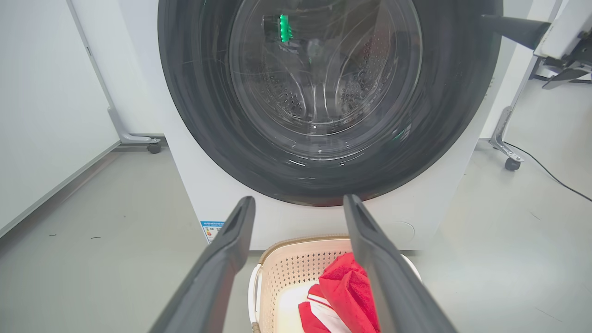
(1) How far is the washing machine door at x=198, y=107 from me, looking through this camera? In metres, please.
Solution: 0.375 m.
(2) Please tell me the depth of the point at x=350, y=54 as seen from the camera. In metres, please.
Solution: 0.369 m.
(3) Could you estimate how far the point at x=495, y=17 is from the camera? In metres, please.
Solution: 0.263 m.
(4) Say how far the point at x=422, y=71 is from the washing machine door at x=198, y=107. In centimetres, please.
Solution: 36.0 cm.
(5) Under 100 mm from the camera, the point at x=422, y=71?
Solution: No.
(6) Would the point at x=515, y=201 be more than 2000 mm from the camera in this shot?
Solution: No.
